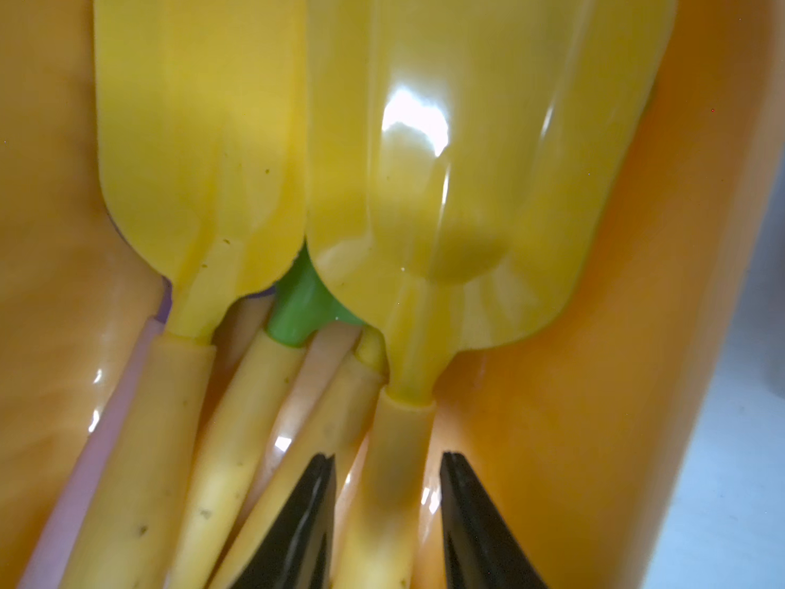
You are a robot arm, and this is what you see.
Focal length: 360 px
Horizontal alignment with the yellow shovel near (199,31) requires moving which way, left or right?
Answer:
left
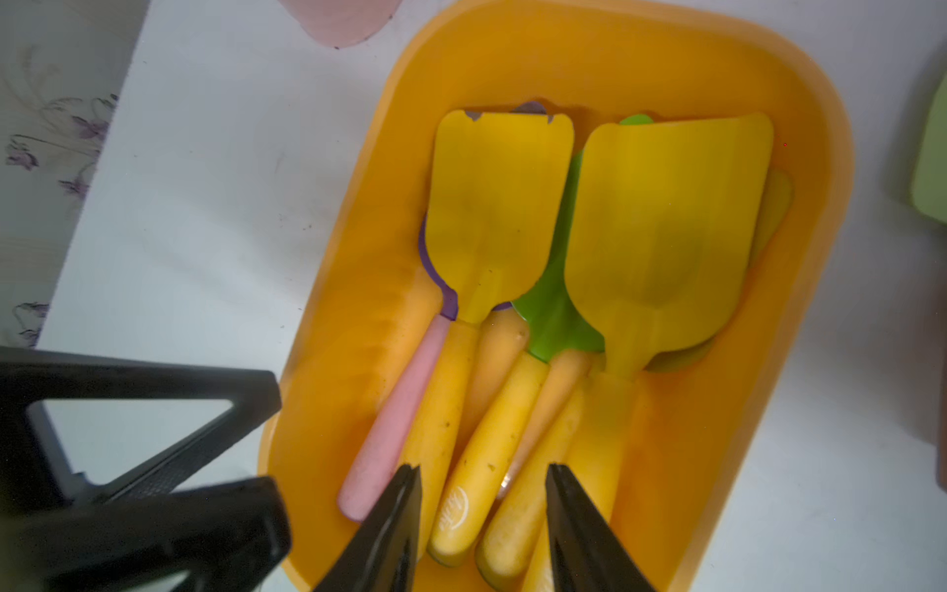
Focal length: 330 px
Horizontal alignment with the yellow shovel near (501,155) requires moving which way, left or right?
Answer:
right
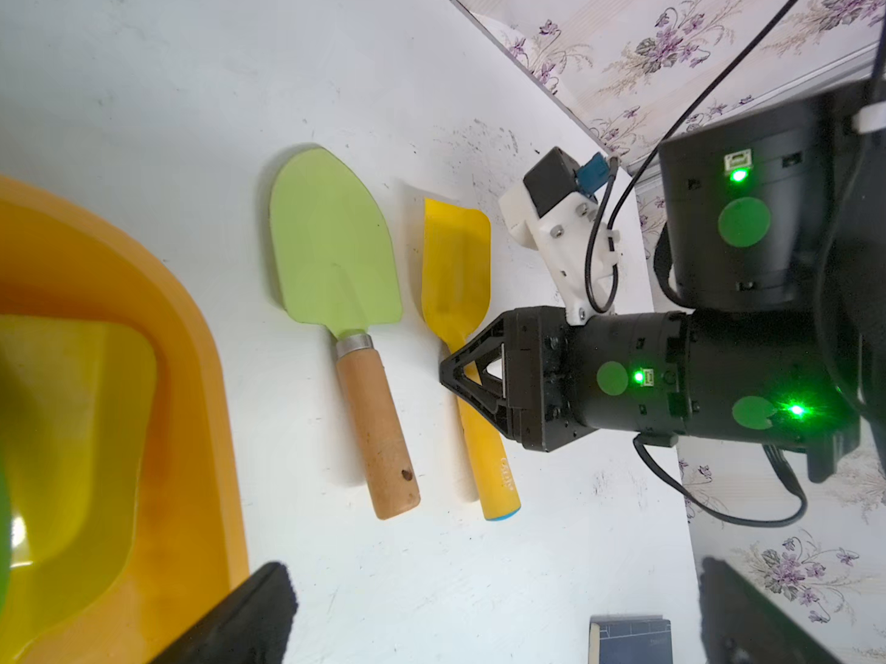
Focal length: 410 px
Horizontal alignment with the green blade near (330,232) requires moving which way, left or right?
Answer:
left
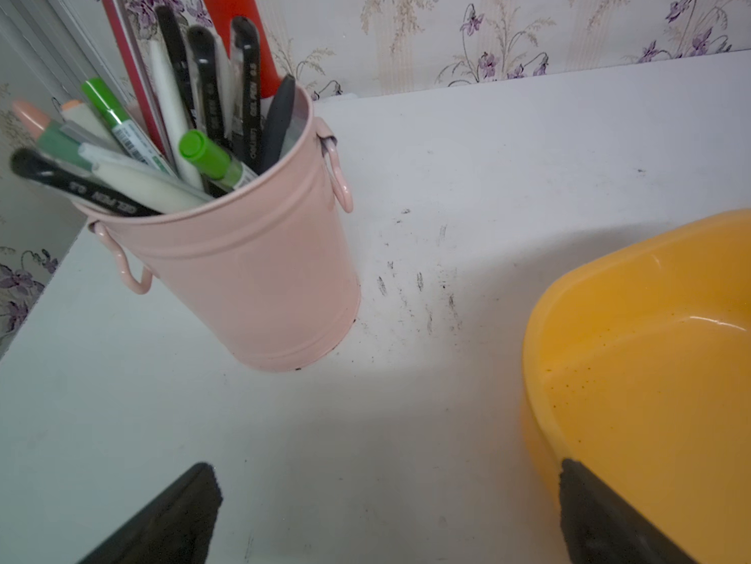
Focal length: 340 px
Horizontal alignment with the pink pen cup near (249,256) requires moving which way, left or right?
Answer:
left
